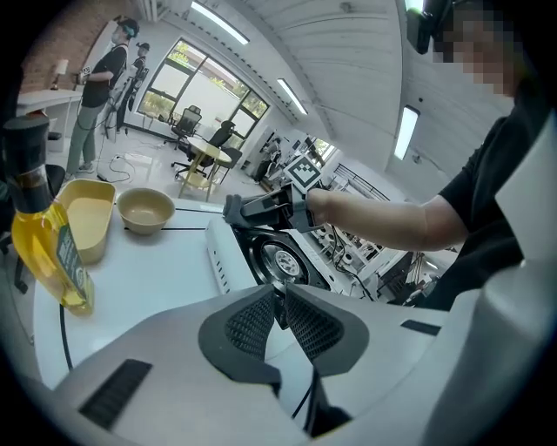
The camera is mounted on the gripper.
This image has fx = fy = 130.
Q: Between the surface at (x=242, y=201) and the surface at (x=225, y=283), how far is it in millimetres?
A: 163 mm
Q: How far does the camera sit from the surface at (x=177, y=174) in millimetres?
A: 1760 mm
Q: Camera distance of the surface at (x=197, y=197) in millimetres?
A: 1796 mm
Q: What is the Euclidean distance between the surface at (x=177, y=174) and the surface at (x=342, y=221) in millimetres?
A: 2463 mm
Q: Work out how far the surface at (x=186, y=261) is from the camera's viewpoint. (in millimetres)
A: 217 mm
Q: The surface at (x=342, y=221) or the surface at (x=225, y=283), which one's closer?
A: the surface at (x=225, y=283)
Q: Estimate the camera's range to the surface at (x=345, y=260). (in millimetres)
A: 3267 mm
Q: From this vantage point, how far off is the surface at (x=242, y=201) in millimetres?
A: 271 mm
